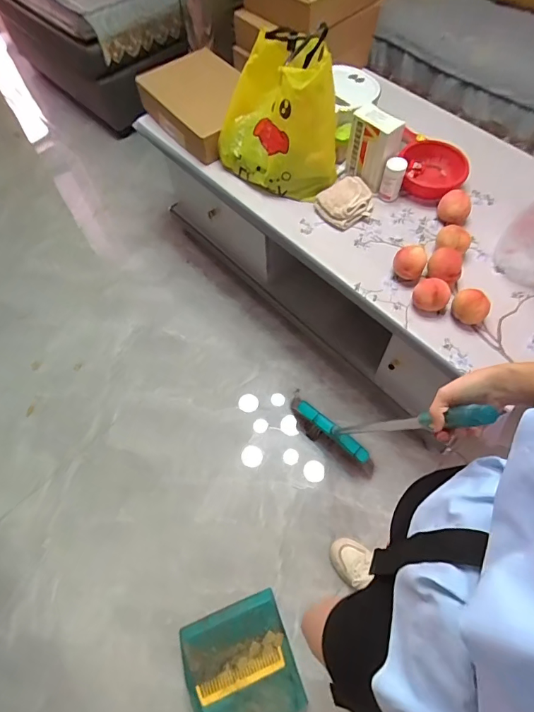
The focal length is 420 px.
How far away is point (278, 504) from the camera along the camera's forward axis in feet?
3.948

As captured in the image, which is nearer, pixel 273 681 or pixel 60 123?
pixel 273 681

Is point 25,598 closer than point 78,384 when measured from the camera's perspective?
Yes

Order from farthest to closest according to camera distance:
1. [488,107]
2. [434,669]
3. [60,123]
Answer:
[60,123], [488,107], [434,669]

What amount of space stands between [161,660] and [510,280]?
1.262 m

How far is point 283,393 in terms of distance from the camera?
1.368 metres

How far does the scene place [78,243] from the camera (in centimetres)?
165.6

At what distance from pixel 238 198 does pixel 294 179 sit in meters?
0.158

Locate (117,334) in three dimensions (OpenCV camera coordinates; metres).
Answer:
(-0.531, -0.077, 1.478)

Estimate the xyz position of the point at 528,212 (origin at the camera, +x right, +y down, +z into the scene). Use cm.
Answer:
(57.6, -31.6, 91.5)

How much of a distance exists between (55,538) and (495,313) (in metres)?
1.284

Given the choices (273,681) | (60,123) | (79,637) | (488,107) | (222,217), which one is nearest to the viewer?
(273,681)

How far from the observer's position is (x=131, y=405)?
135.1cm

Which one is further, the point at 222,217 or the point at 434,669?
the point at 222,217

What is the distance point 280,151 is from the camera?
1.011 m

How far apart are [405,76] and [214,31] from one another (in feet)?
2.431

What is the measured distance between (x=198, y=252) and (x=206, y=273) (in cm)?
9.2

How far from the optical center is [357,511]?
1176 mm

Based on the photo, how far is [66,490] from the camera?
3.972ft

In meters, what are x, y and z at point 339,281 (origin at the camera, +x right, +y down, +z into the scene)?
(0.171, -0.176, 0.985)

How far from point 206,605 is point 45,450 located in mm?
647

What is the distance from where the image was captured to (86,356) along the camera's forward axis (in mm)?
1450

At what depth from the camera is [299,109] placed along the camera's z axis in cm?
91.8
